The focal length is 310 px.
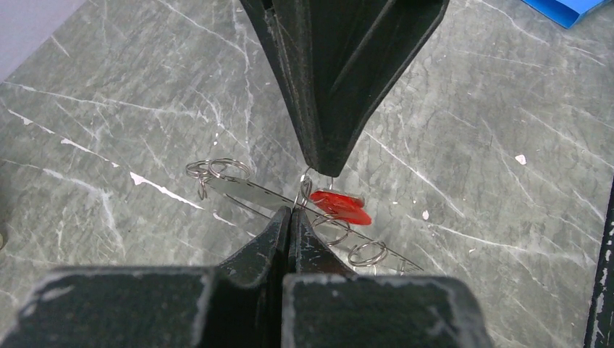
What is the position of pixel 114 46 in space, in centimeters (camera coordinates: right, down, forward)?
(-26.6, -17.9, 42.9)

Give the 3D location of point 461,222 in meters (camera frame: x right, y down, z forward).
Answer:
(0.137, 0.041, 0.275)

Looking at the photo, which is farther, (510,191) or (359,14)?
(510,191)

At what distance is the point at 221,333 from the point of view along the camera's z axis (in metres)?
0.04

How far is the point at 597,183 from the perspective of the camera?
273mm

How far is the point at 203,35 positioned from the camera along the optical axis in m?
0.41

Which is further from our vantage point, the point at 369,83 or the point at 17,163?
the point at 17,163

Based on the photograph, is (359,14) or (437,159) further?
(437,159)

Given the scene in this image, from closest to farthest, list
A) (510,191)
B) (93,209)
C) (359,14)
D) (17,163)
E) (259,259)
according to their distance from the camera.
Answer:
(259,259), (359,14), (510,191), (93,209), (17,163)

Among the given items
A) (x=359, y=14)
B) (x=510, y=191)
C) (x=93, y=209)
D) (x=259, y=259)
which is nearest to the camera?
(x=259, y=259)

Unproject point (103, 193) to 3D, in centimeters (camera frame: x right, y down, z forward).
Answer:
(-21.9, 1.9, 33.5)

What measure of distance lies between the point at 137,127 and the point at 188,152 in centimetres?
8.1

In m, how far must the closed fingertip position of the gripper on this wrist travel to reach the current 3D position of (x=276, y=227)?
0.04

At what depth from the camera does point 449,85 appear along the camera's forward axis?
33.4 cm

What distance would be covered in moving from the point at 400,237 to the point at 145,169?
274 mm

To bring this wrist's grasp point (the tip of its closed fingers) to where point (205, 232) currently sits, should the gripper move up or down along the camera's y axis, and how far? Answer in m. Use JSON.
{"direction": "down", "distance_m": 0.037}

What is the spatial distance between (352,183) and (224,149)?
0.465ft

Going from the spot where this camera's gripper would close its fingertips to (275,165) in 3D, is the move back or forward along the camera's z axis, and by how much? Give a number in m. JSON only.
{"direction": "forward", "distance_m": 0.172}

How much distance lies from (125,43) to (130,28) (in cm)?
2.8

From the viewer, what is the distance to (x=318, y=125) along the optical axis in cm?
11.8

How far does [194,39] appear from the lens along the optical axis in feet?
1.36

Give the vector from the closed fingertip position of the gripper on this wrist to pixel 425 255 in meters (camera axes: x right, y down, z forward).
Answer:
(0.108, 0.051, 0.118)

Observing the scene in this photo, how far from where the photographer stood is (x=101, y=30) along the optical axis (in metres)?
0.45

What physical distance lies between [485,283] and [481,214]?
0.192ft

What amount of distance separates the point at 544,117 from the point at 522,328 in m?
0.20

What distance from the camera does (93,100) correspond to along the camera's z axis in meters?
0.39

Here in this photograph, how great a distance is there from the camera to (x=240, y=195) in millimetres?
320
